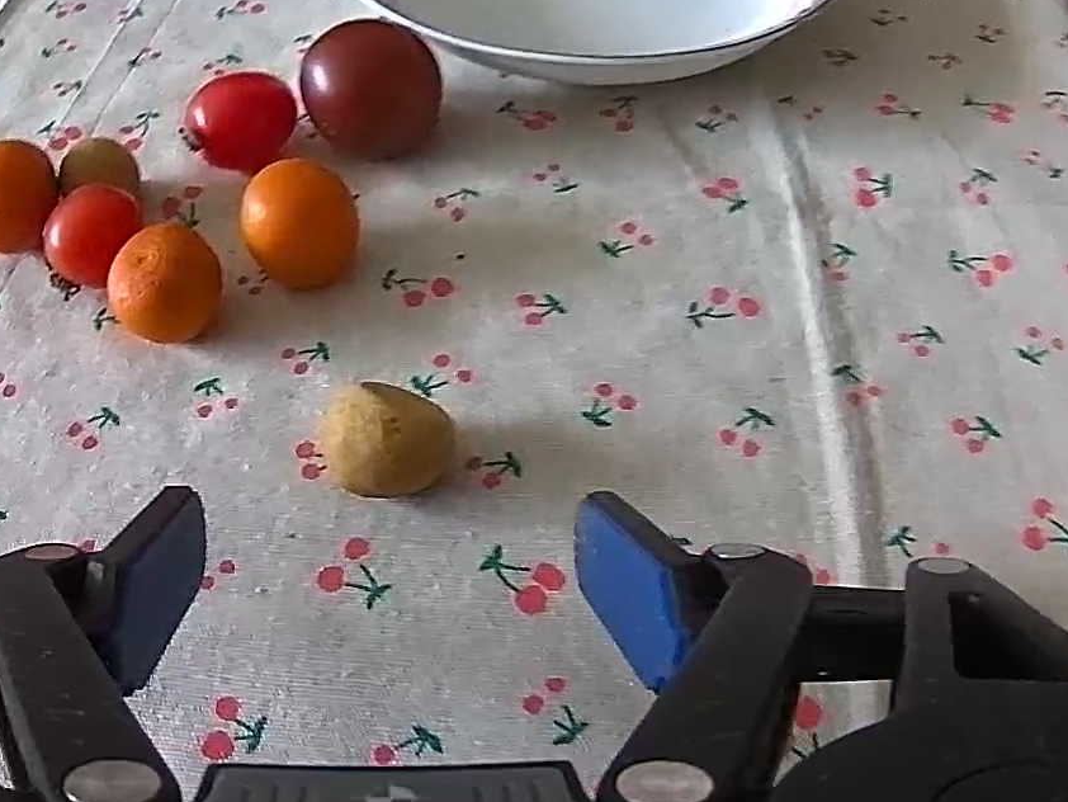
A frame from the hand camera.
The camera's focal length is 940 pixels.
<question>What's the grasp width for the tan kiwi near column 388, row 437? Round it.</question>
<answer>0.03 m</answer>
<question>Need to know the nearer one: the brownish kiwi near column 100, row 164 or the tan kiwi near column 388, row 437.
1: the brownish kiwi
2: the tan kiwi</question>
<answer>2</answer>
<question>What's the z-distance of the dark plum near column 369, row 88 from the camera?
1: 0.13 m
2: 0.26 m</question>
<answer>2</answer>
